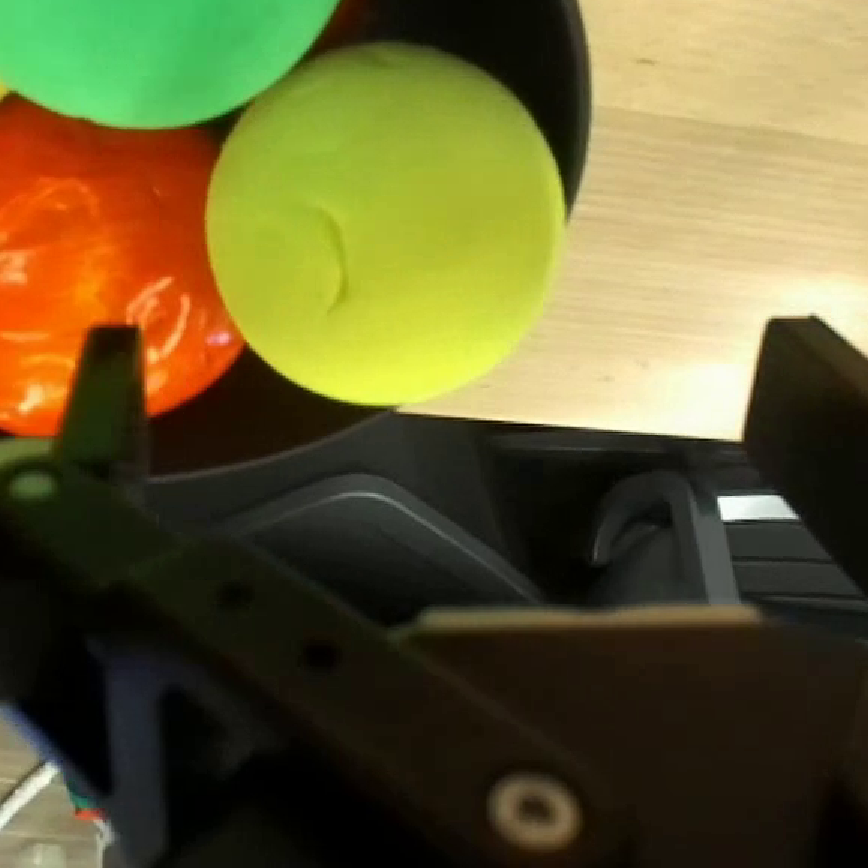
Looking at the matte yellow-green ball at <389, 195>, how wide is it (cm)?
5.7 cm

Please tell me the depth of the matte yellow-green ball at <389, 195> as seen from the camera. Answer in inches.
6.6 in

